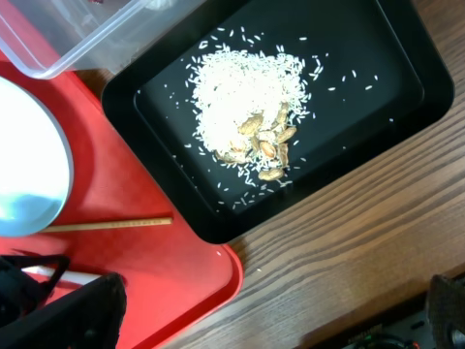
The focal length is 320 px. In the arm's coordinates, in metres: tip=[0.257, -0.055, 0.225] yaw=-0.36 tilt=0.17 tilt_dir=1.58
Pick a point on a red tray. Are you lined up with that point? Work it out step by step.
Red tray: pixel (182, 272)
Going straight down, the gripper lands at: (290, 146)
Offset right in the picture ≈ -0.127 m
Offset up in the picture ≈ -0.158 m
Picture right, in the arm's axes = (cos(yaw), sin(yaw)) = (cos(-0.36), sin(-0.36)) = (0.936, -0.352)
Picture up, in the arm's axes = (-sin(yaw), cos(yaw)) = (0.352, 0.936)
Move = offset right × picture right + offset up × picture up = -0.127 × (0.936, -0.352) + (-0.158) × (0.352, 0.936) = (-0.174, -0.103) m
New position = tip + move = (0.257, -0.055) + (-0.174, -0.103) = (0.083, -0.158) m
Distance to move = √((-0.174)² + (-0.103)²) = 0.202 m
Lined up (within 0.02 m)? 0.202 ≥ 0.02, so no
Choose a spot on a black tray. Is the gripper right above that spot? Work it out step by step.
Black tray: pixel (369, 32)
Going straight down, the gripper lands at: (290, 146)
Offset right in the picture ≈ 0.070 m
Offset up in the picture ≈ 0.106 m
Picture right, in the arm's axes = (cos(yaw), sin(yaw)) = (cos(-0.36), sin(-0.36)) = (0.936, -0.352)
Picture up, in the arm's axes = (-sin(yaw), cos(yaw)) = (0.352, 0.936)
Move = offset right × picture right + offset up × picture up = 0.070 × (0.936, -0.352) + 0.106 × (0.352, 0.936) = (0.103, 0.075) m
New position = tip + move = (0.257, -0.055) + (0.103, 0.075) = (0.360, 0.020) m
Distance to move = √(0.103² + 0.075²) = 0.127 m
Lined up (within 0.02 m)? 0.127 ≥ 0.02, so no
